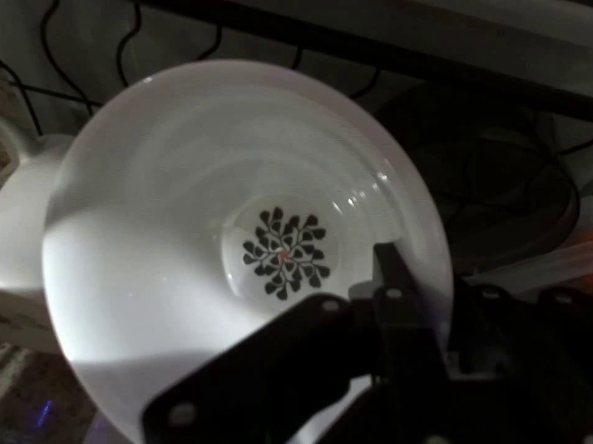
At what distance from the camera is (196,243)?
0.204 meters

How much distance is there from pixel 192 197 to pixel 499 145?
0.457 ft

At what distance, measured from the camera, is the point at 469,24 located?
195mm

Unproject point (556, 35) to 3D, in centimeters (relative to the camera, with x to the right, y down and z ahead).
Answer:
(11.2, -8.1, 19.0)

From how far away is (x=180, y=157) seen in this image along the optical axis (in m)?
0.177

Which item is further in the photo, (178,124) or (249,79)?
(178,124)

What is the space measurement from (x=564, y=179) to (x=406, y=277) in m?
0.114

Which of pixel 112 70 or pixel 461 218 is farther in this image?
pixel 461 218

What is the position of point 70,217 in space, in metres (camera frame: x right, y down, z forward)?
(-0.083, -0.002, 0.171)

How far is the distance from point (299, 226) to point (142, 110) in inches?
3.14

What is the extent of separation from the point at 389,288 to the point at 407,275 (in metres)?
0.017

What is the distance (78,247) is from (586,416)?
16.7 centimetres

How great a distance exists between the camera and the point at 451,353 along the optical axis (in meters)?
0.130

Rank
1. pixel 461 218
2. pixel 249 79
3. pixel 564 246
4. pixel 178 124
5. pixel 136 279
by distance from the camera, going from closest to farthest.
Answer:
pixel 249 79 → pixel 178 124 → pixel 136 279 → pixel 564 246 → pixel 461 218

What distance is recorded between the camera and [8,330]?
26.7 centimetres

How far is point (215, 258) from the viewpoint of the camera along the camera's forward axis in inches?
8.20

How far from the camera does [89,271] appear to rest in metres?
0.179

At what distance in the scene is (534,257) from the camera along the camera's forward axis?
21.7 centimetres

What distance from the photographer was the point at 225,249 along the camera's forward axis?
209 mm

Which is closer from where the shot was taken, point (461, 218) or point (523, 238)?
point (523, 238)

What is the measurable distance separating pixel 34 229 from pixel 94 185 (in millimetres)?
86

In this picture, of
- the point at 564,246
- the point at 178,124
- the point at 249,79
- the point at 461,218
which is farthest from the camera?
the point at 461,218

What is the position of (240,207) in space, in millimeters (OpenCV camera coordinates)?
(-25, -6, 202)
